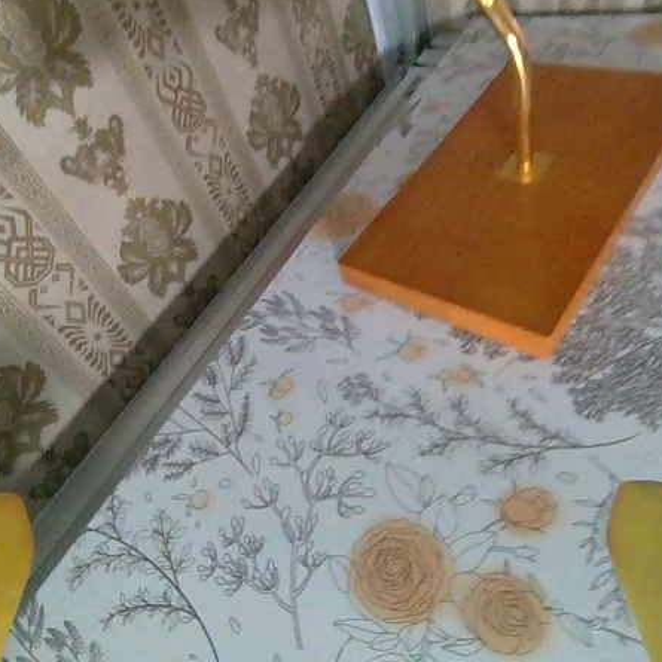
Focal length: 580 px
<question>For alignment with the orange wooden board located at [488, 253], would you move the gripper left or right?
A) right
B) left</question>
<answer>A)</answer>
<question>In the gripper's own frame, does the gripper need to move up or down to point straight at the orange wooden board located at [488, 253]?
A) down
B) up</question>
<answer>A)</answer>
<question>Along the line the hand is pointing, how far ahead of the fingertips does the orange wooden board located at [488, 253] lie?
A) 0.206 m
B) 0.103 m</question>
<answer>A)</answer>
